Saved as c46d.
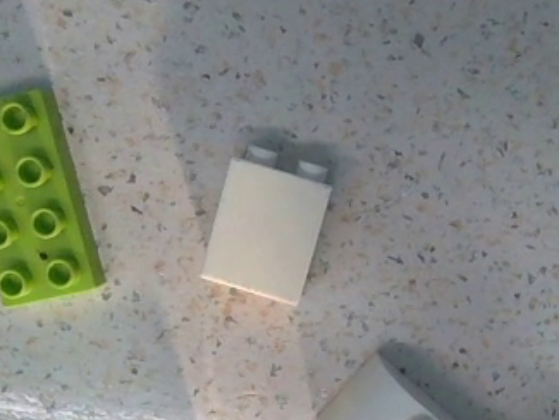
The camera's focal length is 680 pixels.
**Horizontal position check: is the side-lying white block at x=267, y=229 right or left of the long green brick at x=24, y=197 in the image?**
right

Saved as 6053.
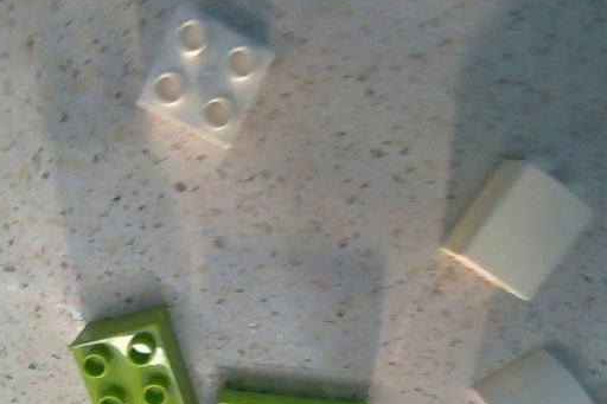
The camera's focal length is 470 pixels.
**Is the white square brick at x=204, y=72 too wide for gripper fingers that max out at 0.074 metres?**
Nope.

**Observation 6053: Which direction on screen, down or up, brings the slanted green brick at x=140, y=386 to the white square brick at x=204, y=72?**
up

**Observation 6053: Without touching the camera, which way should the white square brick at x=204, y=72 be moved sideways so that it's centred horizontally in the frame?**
right

